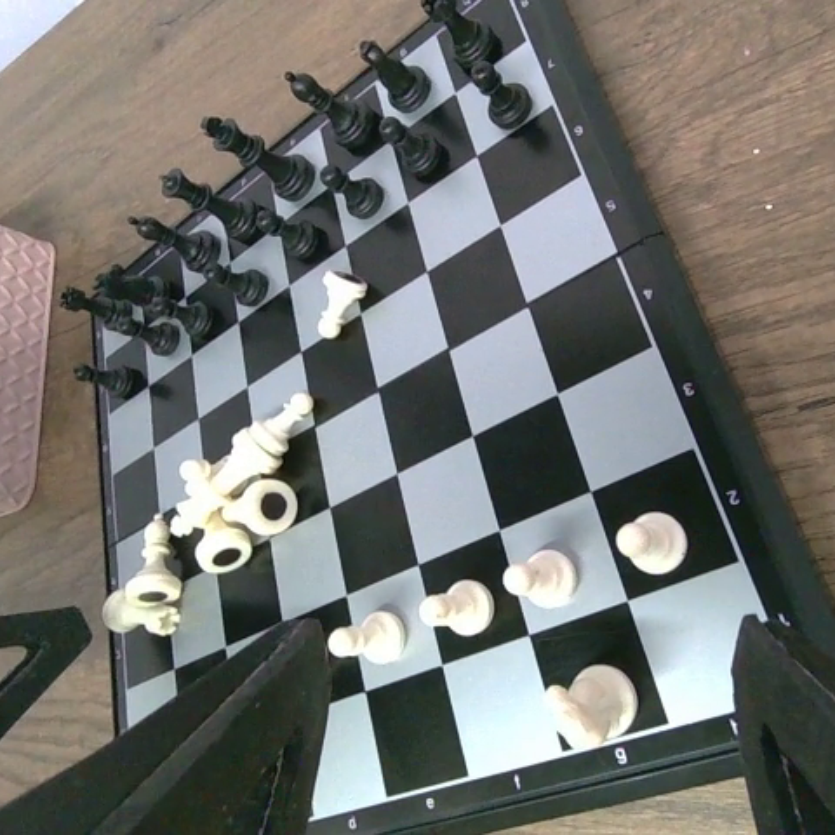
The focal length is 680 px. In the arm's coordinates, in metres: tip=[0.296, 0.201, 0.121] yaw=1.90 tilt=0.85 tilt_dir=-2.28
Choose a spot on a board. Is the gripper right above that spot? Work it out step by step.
Board: pixel (524, 392)
Going straight down, the gripper lands at: (709, 635)
Gap right in the image ≈ -0.052 m
Gap up in the image ≈ 0.072 m
Image right, in the arm's axes = (cos(yaw), sin(yaw)) = (cos(1.90), sin(1.90)) = (-0.323, 0.946)
Image up, in the arm's axes = (-sin(yaw), cos(yaw)) = (-0.946, -0.323)
Move = gap right · image right + gap up · image up = -0.052 · (-0.323, 0.946) + 0.072 · (-0.946, -0.323) = (-0.051, -0.072) m
Target = tip + move = (0.296, 0.201) + (-0.051, -0.072) = (0.245, 0.129) m
Distance to move = √((-0.051)² + (-0.072)²) = 0.088 m
Lined up (within 0.02 m)? 0.088 ≥ 0.02, so no
